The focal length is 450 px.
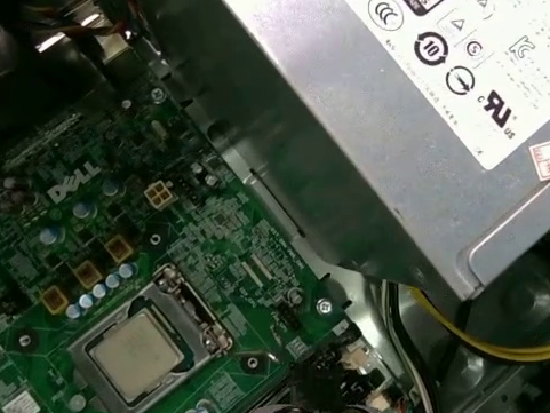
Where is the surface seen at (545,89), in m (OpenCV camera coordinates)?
(0.053, -0.023, 0.086)

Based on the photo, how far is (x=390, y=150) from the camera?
0.084 metres

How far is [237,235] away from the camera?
22.2cm

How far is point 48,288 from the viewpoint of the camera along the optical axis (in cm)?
21.2

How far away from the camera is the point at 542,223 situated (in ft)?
0.276

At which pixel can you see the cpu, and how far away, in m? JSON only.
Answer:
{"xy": [136, 355], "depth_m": 0.209}

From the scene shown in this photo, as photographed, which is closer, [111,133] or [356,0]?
[356,0]

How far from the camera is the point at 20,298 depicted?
0.213 metres

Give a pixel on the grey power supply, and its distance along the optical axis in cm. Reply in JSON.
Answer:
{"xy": [413, 72], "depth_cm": 8.5}

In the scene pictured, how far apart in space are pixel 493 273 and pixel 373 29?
5.2 cm

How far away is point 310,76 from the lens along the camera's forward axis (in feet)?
0.277

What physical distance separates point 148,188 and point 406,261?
0.155 m

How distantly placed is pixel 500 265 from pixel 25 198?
0.690ft

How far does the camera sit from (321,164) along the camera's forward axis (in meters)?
0.105

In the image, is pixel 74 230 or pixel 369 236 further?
pixel 74 230

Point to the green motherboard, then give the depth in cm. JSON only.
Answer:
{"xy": [48, 254], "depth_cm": 21.6}

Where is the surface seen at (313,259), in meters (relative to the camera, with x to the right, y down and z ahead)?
(0.020, 0.027, 0.230)

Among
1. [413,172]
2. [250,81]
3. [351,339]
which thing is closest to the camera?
[413,172]

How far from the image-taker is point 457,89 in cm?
8.5

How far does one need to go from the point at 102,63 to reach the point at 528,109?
173 mm
